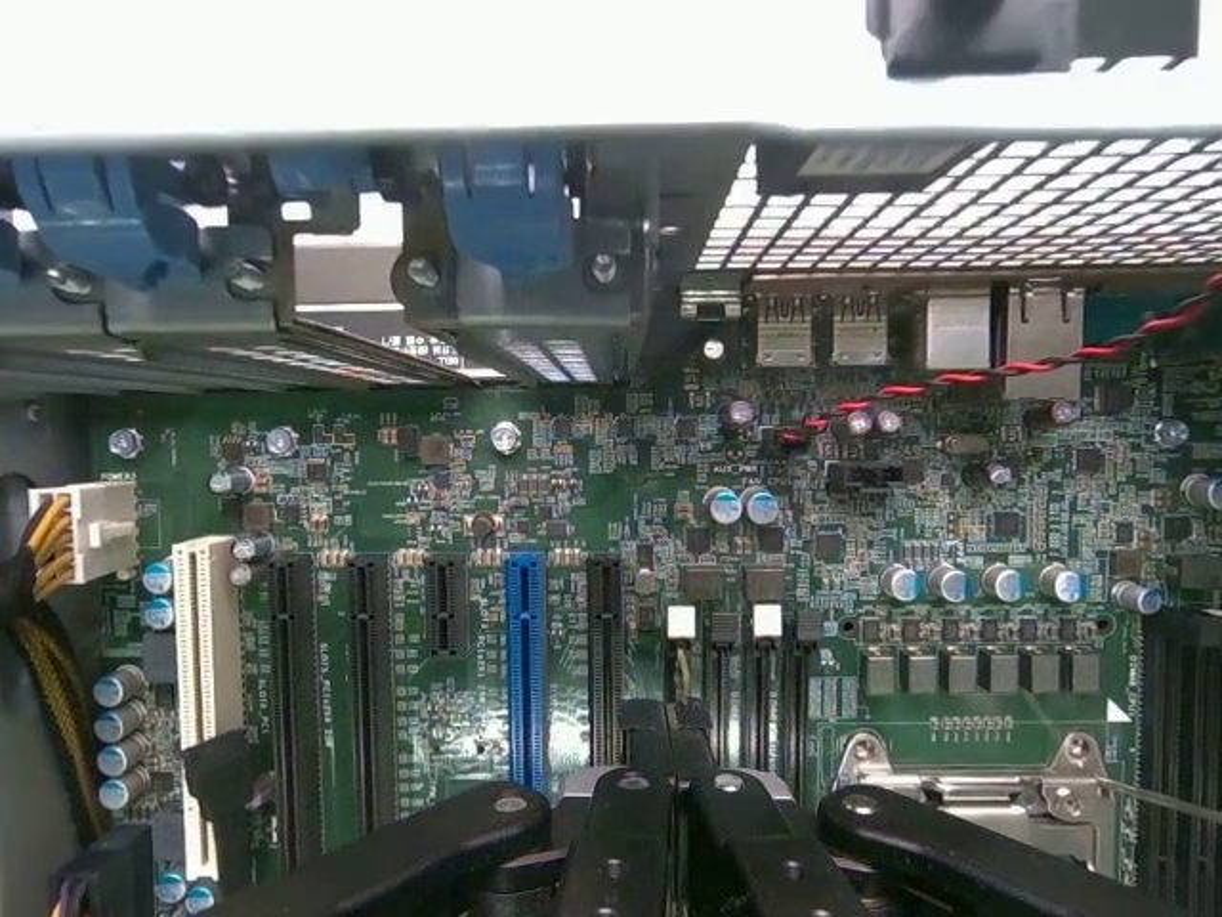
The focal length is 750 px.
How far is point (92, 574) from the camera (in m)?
0.183
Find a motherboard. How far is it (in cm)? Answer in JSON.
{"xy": [902, 593], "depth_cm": 18.8}
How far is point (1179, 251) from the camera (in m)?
0.145
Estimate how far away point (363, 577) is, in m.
0.193
